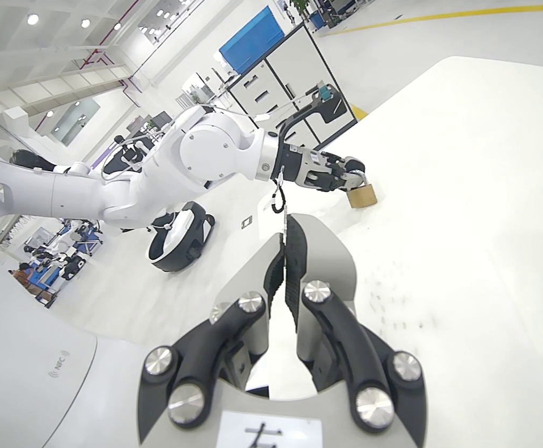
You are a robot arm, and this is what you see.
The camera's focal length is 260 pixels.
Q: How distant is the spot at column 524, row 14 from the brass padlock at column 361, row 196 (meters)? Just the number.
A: 2.70
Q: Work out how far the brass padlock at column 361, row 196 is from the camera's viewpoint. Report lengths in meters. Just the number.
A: 0.43
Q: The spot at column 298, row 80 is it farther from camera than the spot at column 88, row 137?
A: Nope.
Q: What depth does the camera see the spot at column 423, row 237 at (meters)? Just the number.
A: 0.33
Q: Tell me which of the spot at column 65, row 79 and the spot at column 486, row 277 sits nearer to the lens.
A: spot at column 486, row 277
